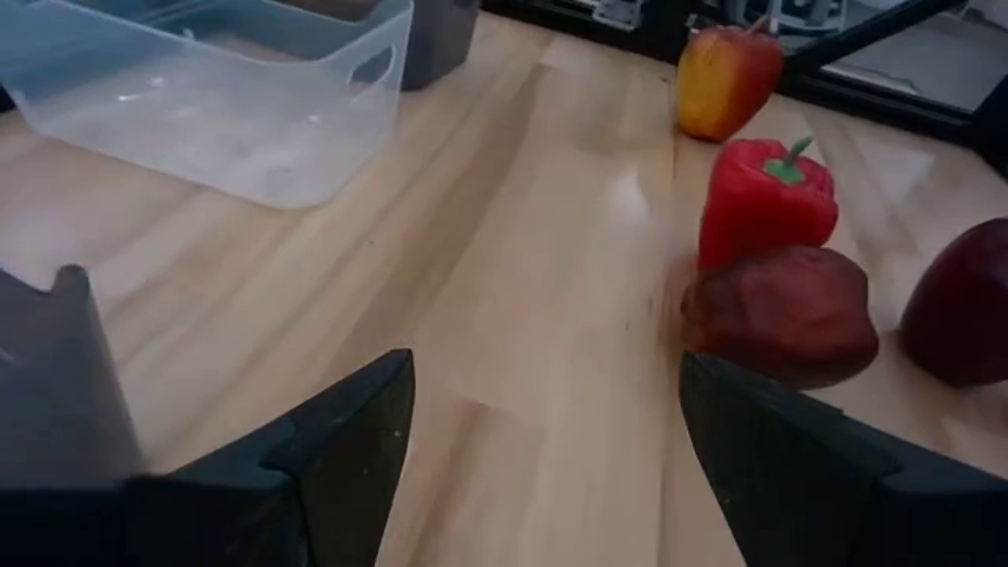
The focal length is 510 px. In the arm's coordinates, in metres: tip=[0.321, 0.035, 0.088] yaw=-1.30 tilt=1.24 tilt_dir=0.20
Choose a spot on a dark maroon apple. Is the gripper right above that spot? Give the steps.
Dark maroon apple: pixel (953, 336)
Spot straight below the gripper: (485, 553)
Error right in the picture ≈ 0.223 m
Error up in the picture ≈ 0.107 m
Picture right, in the arm's axes = (cos(yaw), sin(yaw)) = (cos(-1.30), sin(-1.30)) = (0.267, -0.964)
Picture up, in the arm's axes = (-sin(yaw), cos(yaw)) = (0.964, 0.267)
Move = error right * picture right + error up * picture up = 0.223 * (0.267, -0.964) + 0.107 * (0.964, 0.267) = (0.163, -0.186) m
Goal = tip + move = (0.321, 0.035) + (0.163, -0.186) = (0.484, -0.151) m
Length of the move = sqrt(0.163^2 + (-0.186)^2) = 0.247 m
Lined up (within 0.02 m)? 0.247 >= 0.02, so no
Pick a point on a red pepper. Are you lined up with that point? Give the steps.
Red pepper: pixel (772, 205)
Spot straight below the gripper: (485, 553)
Error right in the picture ≈ 0.120 m
Error up in the picture ≈ 0.141 m
Picture right, in the arm's axes = (cos(yaw), sin(yaw)) = (cos(-1.30), sin(-1.30)) = (0.267, -0.964)
Picture up, in the arm's axes = (-sin(yaw), cos(yaw)) = (0.964, 0.267)
Move = error right * picture right + error up * picture up = 0.120 * (0.267, -0.964) + 0.141 * (0.964, 0.267) = (0.168, -0.078) m
Goal = tip + move = (0.321, 0.035) + (0.168, -0.078) = (0.489, -0.043) m
Length of the move = sqrt(0.168^2 + (-0.078)^2) = 0.185 m
Lined up (within 0.02 m)? 0.185 >= 0.02, so no
